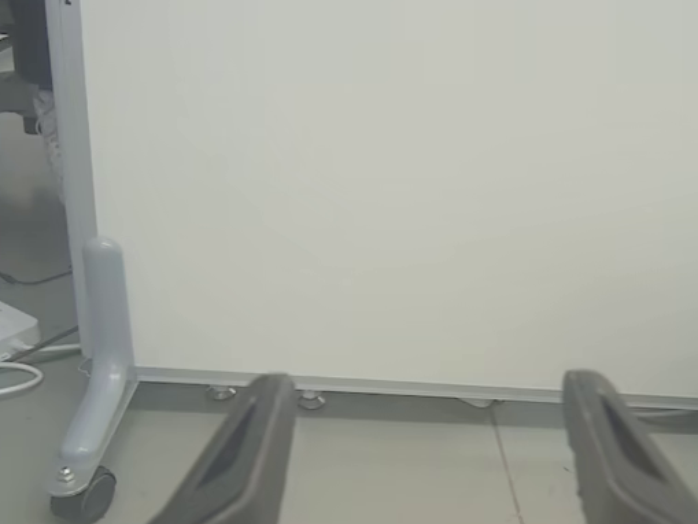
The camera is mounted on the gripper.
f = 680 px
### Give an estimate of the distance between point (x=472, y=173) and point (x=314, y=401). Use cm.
~36.4 cm

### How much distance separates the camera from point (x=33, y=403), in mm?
Depth: 831 mm.

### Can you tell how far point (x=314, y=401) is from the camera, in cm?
Its depth is about 86.2 cm.

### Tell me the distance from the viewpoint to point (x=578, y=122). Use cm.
Around 66.7 cm.

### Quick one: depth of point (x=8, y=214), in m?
Roughly 1.327 m from the viewpoint.

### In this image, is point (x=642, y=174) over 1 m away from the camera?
no

